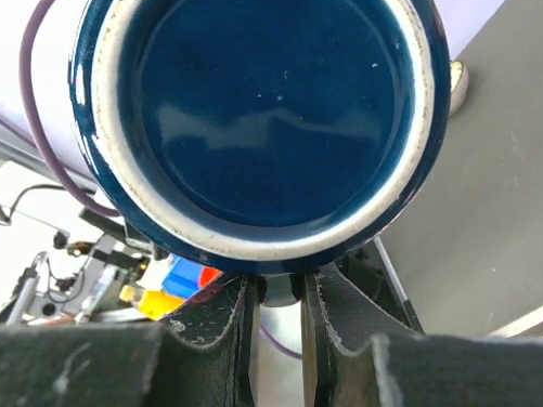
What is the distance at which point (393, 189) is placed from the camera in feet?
0.301

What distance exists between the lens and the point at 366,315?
80mm

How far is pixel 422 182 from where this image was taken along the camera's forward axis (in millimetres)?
95

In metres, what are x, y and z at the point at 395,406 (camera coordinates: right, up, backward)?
(0.010, -0.017, -0.036)

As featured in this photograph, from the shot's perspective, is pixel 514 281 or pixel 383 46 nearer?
pixel 383 46

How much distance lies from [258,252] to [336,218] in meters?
0.019

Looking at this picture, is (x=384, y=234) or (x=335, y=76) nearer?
(x=335, y=76)

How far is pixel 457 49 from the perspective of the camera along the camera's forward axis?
2.219ft

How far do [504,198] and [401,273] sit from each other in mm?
160

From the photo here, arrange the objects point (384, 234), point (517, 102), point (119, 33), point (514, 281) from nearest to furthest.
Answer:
point (119, 33) < point (514, 281) < point (517, 102) < point (384, 234)

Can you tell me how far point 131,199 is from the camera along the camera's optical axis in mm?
90

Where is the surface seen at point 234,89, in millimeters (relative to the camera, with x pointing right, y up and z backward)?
(-8, 24, -89)

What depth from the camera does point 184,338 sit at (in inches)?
2.66

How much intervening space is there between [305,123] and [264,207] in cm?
2.0

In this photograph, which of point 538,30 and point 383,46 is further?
point 538,30

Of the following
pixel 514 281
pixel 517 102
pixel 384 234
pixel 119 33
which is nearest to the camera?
pixel 119 33

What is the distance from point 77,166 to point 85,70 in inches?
30.25

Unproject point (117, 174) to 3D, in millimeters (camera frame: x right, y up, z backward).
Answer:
(-31, 6, -87)

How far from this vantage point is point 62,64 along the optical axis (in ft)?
2.216

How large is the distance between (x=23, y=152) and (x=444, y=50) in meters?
0.803

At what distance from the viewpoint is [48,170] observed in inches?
30.01

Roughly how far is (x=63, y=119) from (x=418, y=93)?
762mm

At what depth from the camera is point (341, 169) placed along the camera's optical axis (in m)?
0.093
